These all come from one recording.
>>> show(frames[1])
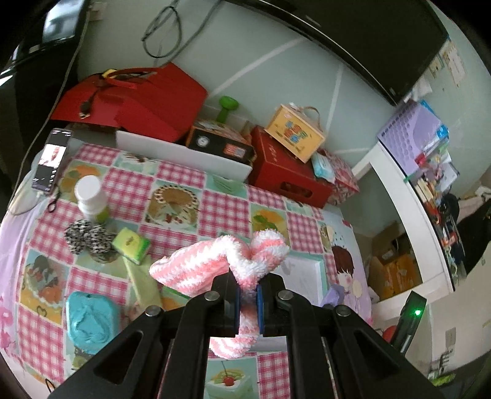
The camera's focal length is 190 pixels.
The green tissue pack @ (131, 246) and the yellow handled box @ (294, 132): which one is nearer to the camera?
the green tissue pack

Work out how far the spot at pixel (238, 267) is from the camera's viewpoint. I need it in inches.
about 3.7 inches

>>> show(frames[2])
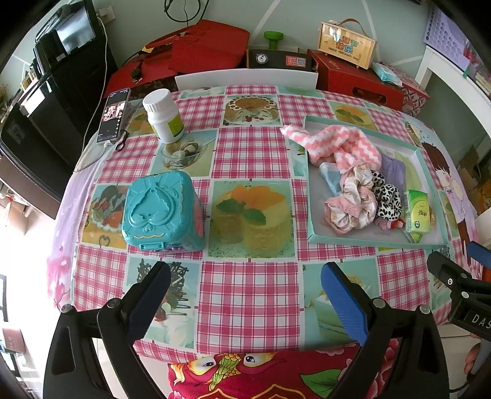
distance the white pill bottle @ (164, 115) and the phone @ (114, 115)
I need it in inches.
about 9.0 inches

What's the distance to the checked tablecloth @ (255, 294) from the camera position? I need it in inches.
about 8.4 inches

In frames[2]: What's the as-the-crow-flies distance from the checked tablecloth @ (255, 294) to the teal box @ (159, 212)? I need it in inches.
about 5.7 inches

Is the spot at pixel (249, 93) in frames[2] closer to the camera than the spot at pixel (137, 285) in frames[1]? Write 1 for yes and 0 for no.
0

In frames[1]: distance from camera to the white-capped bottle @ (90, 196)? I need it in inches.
about 8.8 inches

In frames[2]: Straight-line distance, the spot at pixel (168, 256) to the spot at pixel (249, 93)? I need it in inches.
about 15.4 inches

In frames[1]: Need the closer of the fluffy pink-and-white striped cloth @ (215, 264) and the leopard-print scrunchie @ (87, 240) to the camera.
the fluffy pink-and-white striped cloth

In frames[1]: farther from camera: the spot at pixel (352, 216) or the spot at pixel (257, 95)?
the spot at pixel (352, 216)

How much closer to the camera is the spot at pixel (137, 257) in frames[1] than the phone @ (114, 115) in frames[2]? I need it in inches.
2.7 inches

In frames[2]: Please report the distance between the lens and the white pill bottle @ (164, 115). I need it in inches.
about 10.6 inches

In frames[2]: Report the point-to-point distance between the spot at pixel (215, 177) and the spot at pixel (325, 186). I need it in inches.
about 6.7 inches

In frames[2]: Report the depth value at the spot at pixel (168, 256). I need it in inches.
about 9.5 inches

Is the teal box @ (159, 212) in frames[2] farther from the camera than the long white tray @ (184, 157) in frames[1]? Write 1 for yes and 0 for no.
0

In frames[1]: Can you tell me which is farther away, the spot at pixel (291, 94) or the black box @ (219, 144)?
the spot at pixel (291, 94)

